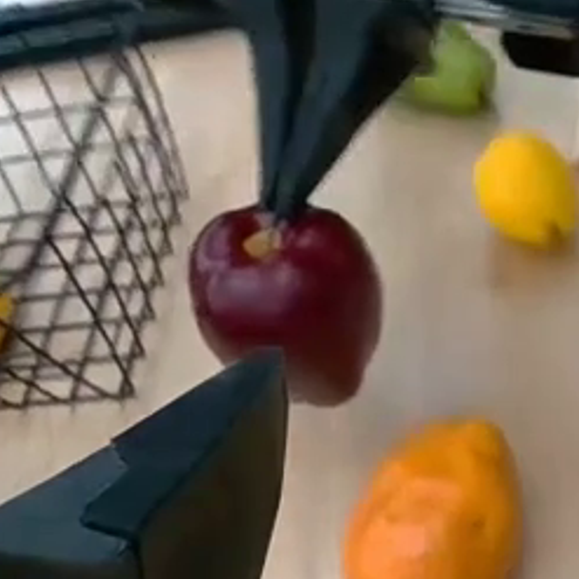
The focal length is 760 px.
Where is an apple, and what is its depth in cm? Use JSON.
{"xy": [289, 298], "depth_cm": 26.0}
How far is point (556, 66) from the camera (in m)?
0.274
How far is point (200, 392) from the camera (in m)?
0.090
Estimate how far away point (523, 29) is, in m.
0.249
